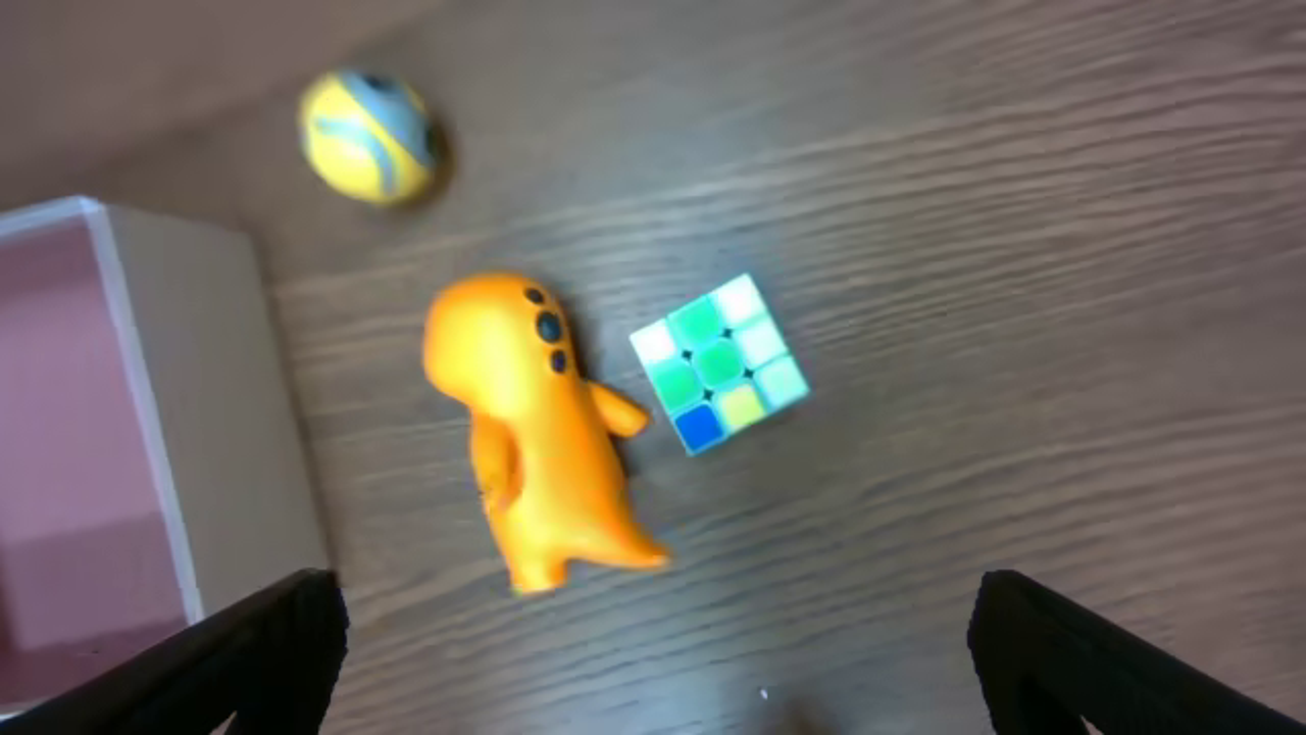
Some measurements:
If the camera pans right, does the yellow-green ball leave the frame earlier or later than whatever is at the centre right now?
Earlier.

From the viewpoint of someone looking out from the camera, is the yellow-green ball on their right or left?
Left.

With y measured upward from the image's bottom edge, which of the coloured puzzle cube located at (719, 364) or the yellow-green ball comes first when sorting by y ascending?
The coloured puzzle cube.

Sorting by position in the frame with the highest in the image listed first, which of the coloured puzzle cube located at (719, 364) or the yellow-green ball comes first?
The yellow-green ball.

